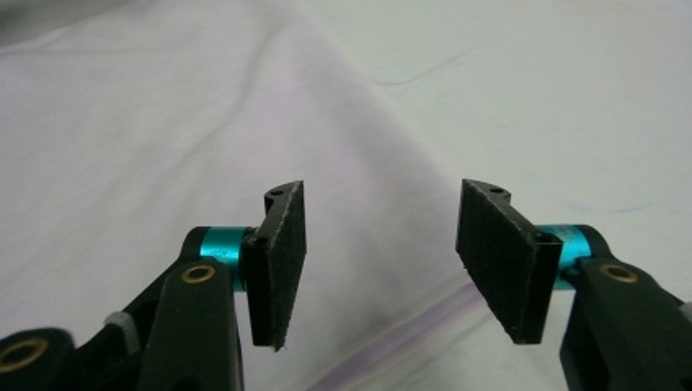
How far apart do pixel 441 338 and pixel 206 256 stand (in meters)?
0.11

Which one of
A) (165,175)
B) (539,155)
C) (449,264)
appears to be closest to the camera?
(449,264)

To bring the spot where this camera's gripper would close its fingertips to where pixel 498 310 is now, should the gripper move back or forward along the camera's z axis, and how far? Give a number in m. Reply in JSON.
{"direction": "back", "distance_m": 0.031}

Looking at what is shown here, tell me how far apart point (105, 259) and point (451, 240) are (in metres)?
0.17

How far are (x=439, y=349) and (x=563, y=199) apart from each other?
0.307 ft

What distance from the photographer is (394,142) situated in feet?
0.64

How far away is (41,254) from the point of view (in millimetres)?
187

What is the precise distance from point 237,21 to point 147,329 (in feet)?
0.89

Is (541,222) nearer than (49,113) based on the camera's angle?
Yes

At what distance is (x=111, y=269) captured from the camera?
0.18m

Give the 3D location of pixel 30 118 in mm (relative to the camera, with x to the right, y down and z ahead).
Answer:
(-225, -55, 251)

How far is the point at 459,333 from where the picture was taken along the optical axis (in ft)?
0.47

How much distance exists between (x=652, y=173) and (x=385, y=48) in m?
0.16

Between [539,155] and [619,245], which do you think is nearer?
[619,245]

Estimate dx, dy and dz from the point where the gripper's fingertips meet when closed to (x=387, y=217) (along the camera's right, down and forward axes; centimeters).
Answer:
(1.2, 0.4, 6.1)

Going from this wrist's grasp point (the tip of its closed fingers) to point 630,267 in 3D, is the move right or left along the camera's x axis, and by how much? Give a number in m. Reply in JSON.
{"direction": "right", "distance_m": 0.046}

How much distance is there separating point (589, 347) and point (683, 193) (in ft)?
0.50

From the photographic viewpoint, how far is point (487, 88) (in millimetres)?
209

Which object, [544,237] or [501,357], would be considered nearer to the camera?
[544,237]

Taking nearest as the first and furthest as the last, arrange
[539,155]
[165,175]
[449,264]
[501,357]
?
[501,357]
[449,264]
[539,155]
[165,175]

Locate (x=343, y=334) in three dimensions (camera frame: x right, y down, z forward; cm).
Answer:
(-0.1, 5.9, 14.9)

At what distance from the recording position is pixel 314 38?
253 millimetres

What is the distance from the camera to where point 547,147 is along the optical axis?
18.4cm

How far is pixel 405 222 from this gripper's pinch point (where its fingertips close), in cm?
6.3

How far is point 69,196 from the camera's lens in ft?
0.68

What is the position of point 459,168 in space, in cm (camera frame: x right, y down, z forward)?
(5.9, -1.4, 18.3)

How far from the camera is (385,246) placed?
0.17m
